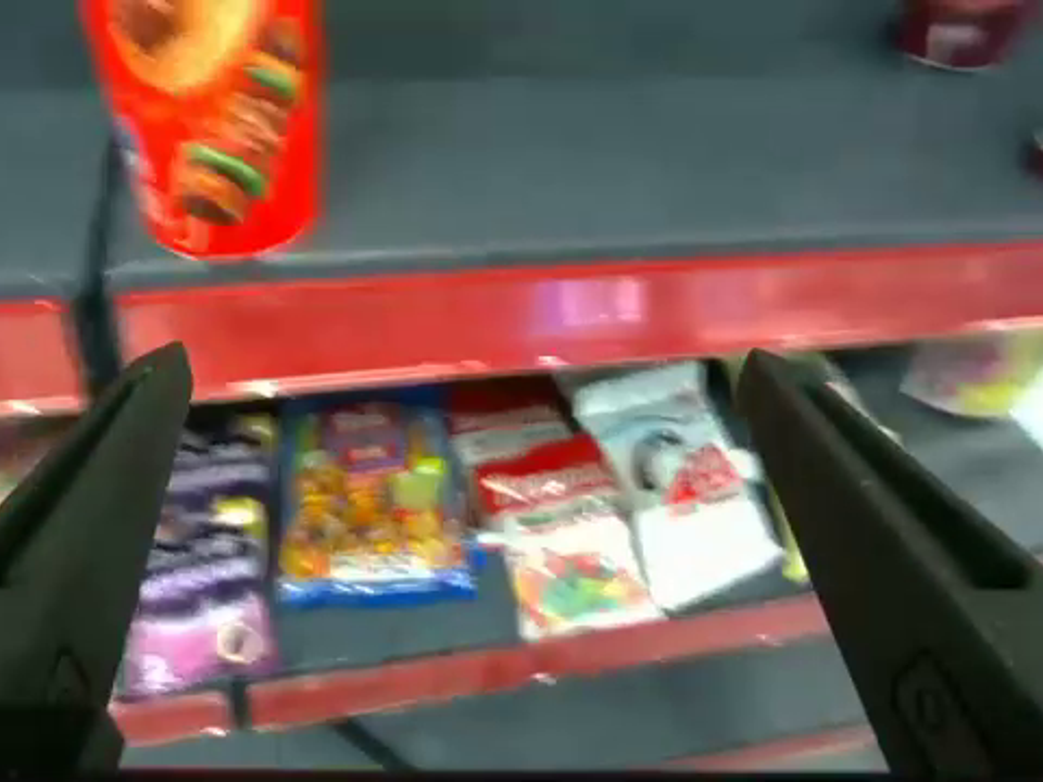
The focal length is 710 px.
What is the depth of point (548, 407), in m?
0.701
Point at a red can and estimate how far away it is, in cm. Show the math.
Location: (211, 109)
Edge pixels: (127, 129), (320, 129)
Size in pixels = 320 - 127 = 193 px
Real size ≈ 6.0 cm
Distance from the camera = focal length · real size / size in pixels = 710 · 6.0 / 193 = 22.1 cm
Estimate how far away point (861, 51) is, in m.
0.410
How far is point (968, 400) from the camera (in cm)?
76.5
